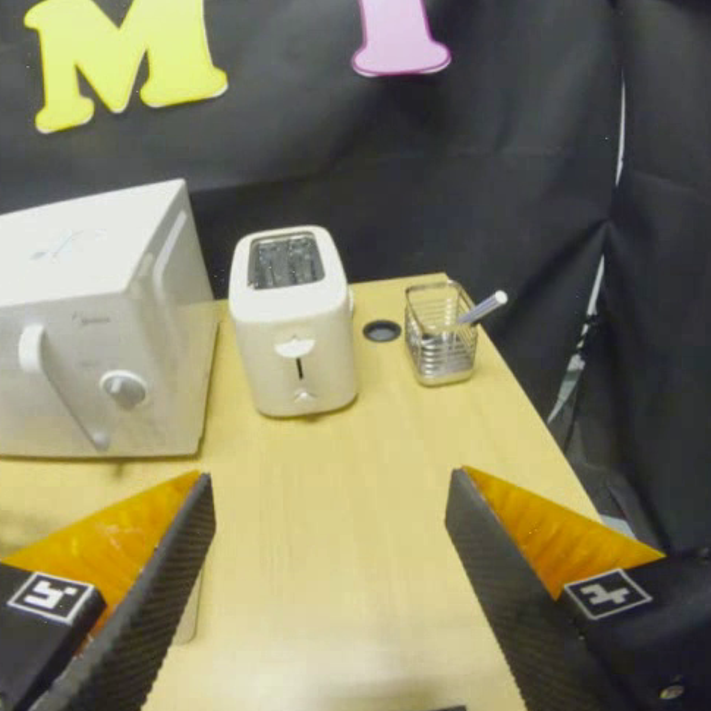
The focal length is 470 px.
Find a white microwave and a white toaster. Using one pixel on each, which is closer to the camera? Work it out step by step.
White microwave: at (30, 336), depth ≈ 35.0 cm
White toaster: at (289, 292), depth ≈ 48.2 cm
Depths: 35.0 < 48.2
Closer to the camera: white microwave
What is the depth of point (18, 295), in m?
0.353
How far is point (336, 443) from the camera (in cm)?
49.1
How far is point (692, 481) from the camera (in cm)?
64.0
